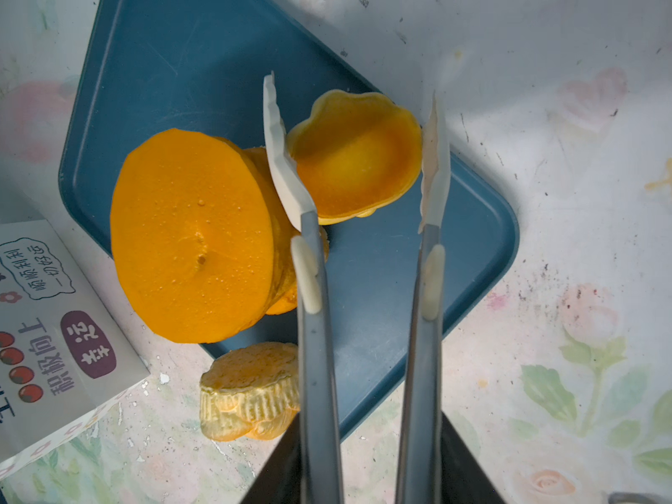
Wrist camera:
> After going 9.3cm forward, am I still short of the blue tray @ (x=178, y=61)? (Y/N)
Y
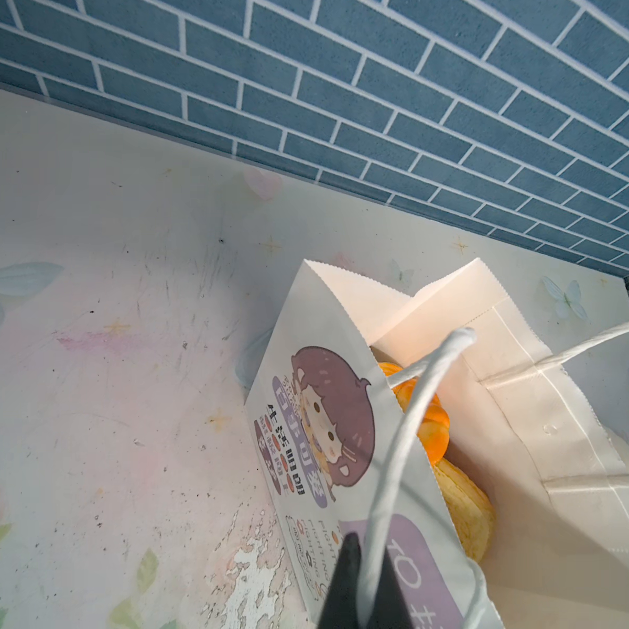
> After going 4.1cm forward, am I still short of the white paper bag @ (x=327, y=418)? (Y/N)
Y
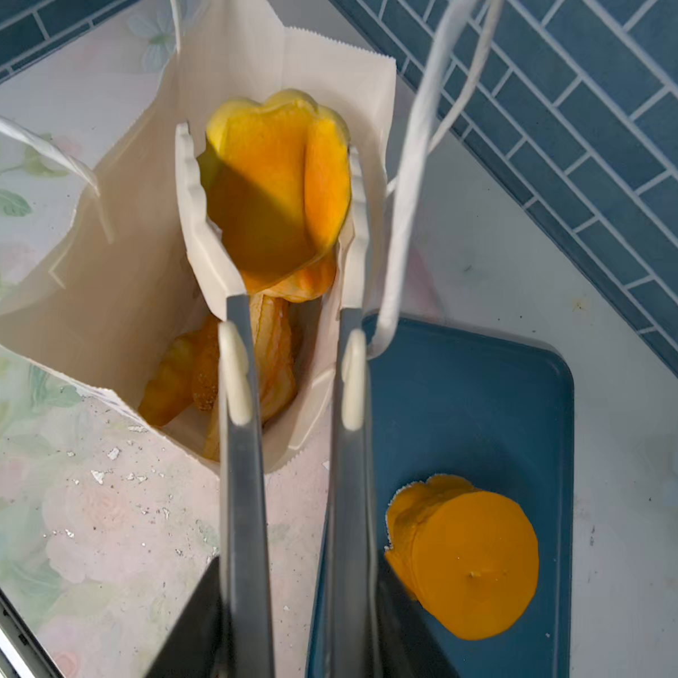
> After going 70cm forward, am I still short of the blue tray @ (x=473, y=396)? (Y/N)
N
